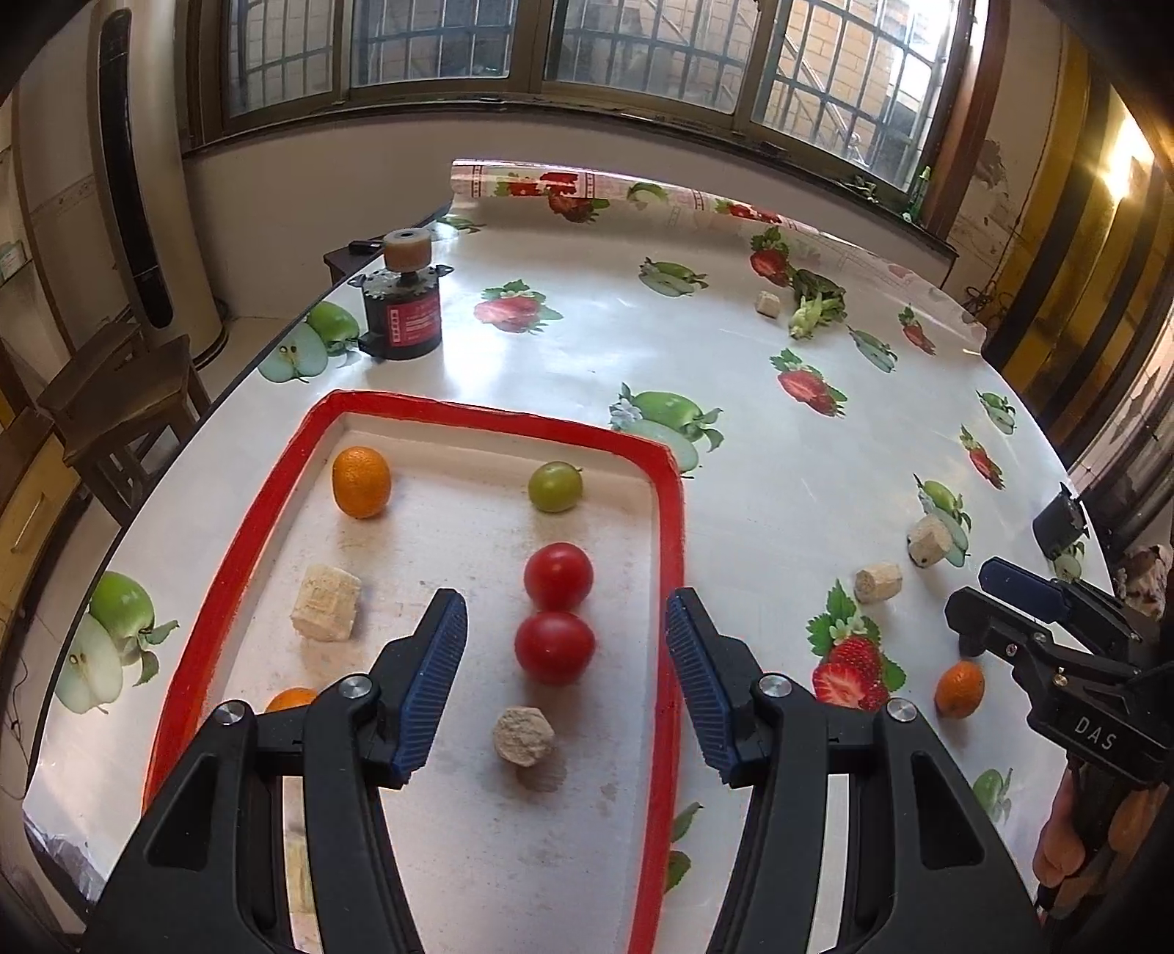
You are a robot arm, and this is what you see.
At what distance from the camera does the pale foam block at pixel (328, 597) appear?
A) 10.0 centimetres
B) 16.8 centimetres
B

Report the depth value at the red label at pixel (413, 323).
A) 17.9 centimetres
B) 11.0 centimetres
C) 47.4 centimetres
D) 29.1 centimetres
D

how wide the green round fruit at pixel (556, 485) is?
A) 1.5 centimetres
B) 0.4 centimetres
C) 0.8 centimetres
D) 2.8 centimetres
D

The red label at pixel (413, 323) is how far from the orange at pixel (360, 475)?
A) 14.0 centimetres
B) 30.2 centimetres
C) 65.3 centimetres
A

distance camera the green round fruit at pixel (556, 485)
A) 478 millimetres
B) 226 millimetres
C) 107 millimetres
B

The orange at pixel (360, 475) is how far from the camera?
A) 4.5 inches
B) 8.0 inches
B

